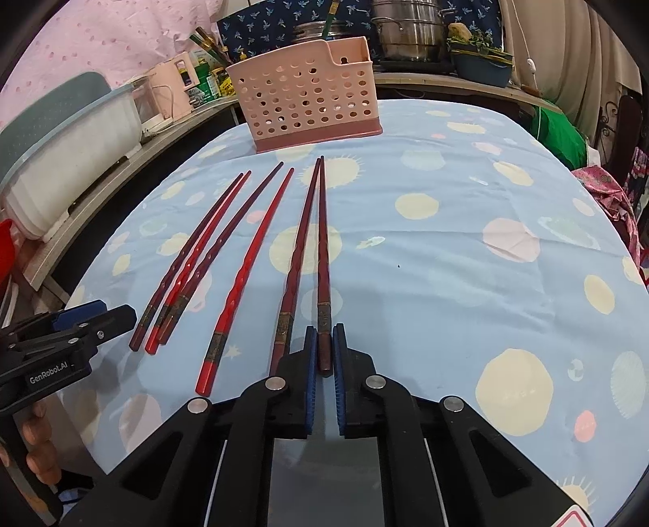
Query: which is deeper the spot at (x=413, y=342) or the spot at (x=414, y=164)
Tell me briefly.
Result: Looks like the spot at (x=414, y=164).
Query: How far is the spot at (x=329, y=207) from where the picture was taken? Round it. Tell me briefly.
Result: About 8 in from the camera.
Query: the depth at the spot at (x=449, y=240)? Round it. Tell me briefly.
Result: That's 6 in.
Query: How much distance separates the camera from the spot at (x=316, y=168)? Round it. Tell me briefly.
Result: Roughly 10 in from the viewpoint.
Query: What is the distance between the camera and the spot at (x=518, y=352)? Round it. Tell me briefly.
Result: Roughly 4 in from the viewpoint.
